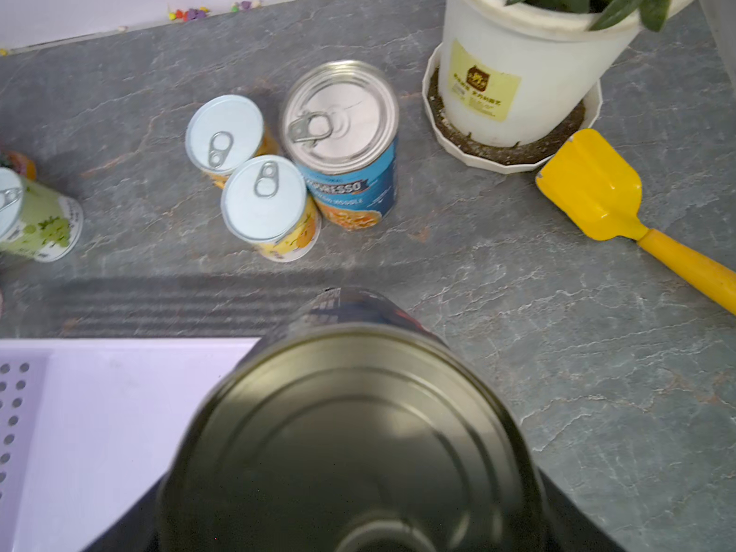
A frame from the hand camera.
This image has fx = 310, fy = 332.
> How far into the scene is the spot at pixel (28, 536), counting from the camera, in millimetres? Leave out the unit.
276
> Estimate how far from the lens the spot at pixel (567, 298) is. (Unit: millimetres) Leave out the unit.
289
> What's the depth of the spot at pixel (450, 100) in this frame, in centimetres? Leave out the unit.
29.9
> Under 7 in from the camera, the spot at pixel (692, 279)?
No.
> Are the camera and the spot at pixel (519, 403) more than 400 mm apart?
No.
